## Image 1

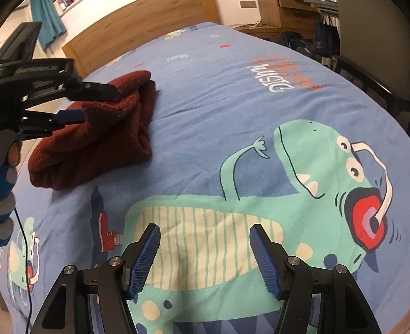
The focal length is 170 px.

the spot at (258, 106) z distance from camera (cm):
22.4
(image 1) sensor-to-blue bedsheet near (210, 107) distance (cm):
25.0
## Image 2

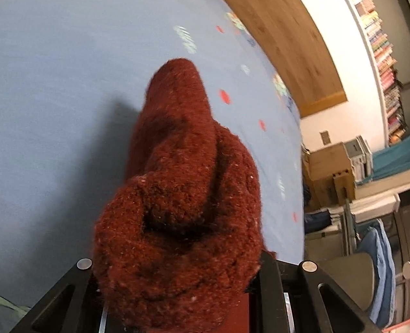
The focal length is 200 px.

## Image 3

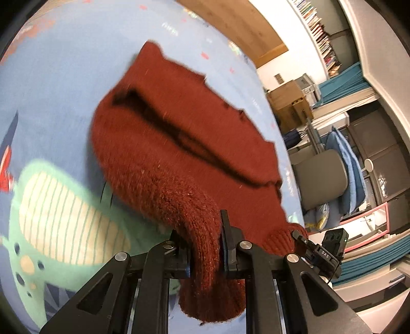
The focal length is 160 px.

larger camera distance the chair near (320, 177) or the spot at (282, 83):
spot at (282, 83)
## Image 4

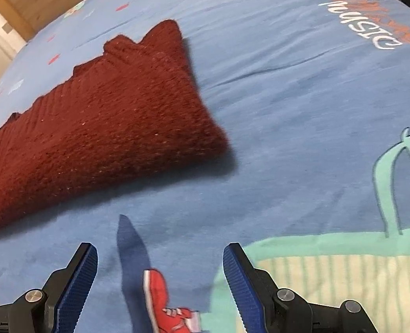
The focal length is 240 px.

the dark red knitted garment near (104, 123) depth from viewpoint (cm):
17.7
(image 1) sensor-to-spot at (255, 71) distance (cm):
30.7
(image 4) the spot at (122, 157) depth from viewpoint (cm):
16.4
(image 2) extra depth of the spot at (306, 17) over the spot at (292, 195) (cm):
25.4
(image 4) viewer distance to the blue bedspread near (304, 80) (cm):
19.0
